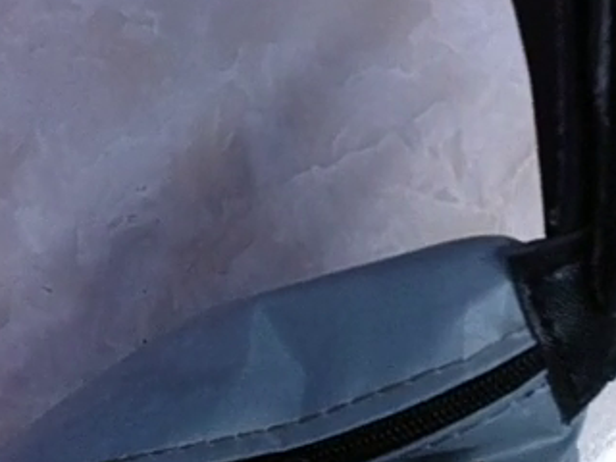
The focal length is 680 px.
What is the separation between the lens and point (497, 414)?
9.3 centimetres

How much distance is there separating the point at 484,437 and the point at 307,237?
0.121 metres

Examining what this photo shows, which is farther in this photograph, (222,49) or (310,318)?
(222,49)

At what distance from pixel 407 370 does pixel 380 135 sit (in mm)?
136

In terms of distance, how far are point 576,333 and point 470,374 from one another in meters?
0.017

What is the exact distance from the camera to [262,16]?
22.4 centimetres

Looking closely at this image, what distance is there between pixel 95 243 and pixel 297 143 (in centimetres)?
7.3

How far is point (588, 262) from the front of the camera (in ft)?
0.278

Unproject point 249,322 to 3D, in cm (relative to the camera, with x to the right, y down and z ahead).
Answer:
(-0.9, 1.4, 10.0)

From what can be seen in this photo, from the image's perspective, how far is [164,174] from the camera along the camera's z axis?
0.216 m

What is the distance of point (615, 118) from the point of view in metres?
0.069

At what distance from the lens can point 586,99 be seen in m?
0.072

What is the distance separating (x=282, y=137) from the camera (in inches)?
8.53

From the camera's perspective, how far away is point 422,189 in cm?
21.2

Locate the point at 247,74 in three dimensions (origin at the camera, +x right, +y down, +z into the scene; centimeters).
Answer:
(-2.0, -5.2, 22.1)

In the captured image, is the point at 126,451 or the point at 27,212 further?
the point at 27,212

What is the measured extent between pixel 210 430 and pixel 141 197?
0.137 meters

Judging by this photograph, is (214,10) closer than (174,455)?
No

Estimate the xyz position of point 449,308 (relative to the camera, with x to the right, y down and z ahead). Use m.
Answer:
(0.019, 0.011, 0.091)

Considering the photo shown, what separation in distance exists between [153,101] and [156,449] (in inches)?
6.07

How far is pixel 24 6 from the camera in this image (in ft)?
0.754
